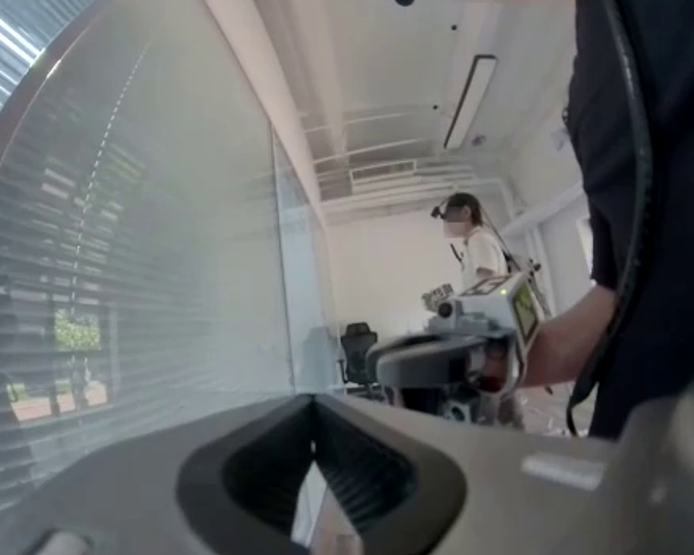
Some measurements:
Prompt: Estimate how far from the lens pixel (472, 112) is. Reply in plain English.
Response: Pixel (472, 112) has a depth from the camera of 182.2 cm.

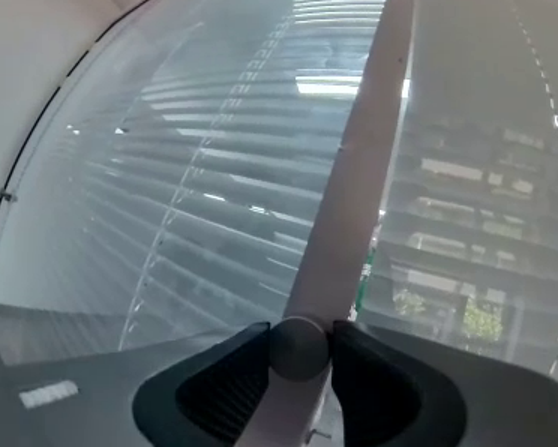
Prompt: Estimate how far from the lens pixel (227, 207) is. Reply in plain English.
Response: Pixel (227, 207) has a depth from the camera of 19.6 cm.

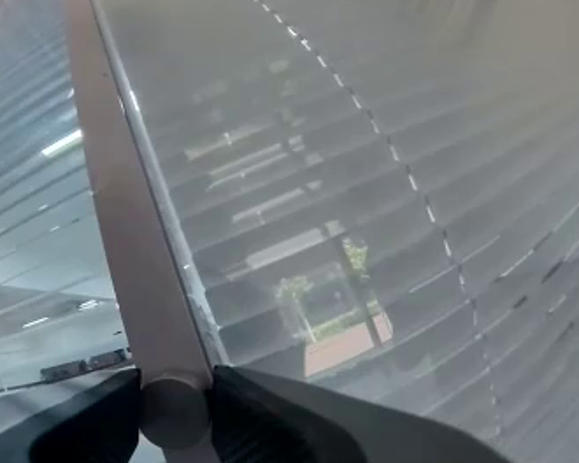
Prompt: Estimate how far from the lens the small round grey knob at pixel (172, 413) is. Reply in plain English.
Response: The small round grey knob at pixel (172, 413) has a depth from the camera of 8.5 cm.

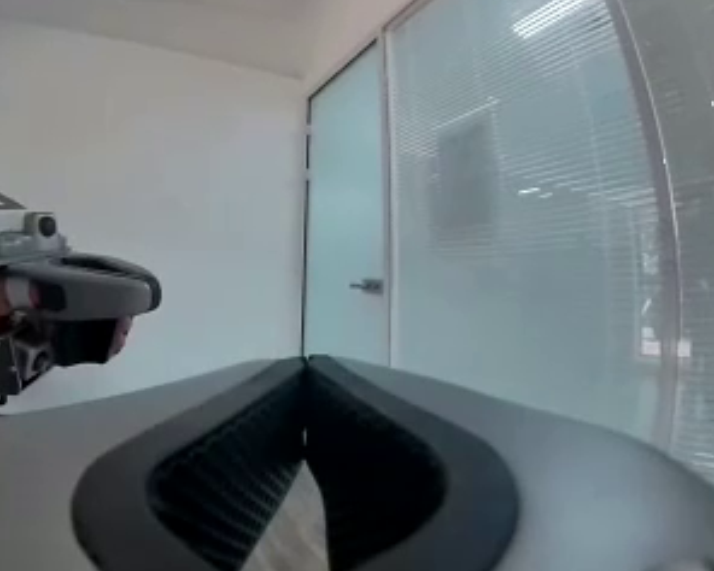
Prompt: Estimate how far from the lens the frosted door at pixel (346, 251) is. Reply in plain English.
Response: The frosted door at pixel (346, 251) has a depth from the camera of 186.3 cm.

